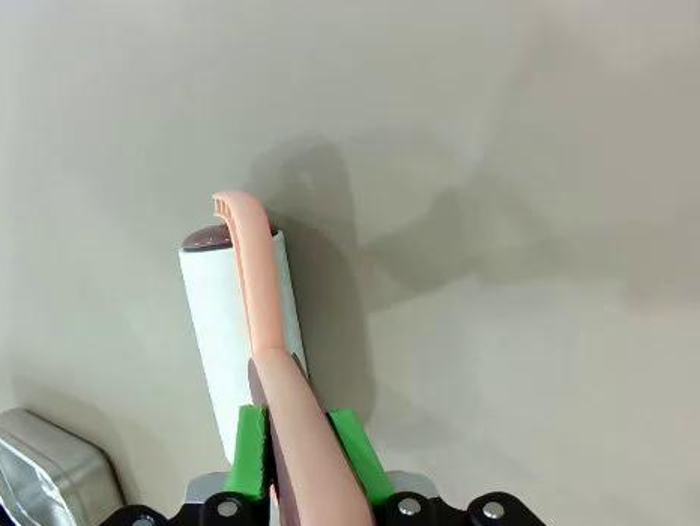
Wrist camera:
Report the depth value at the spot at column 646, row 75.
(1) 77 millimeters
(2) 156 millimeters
2

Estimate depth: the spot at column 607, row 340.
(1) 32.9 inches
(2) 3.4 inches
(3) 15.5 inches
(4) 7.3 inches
4

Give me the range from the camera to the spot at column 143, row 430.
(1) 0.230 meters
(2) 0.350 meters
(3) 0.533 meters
2

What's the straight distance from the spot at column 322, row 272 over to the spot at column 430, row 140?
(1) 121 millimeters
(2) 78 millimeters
2

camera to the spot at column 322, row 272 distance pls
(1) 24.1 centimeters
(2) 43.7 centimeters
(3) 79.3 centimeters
1

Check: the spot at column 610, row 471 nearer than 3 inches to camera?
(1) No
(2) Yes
1

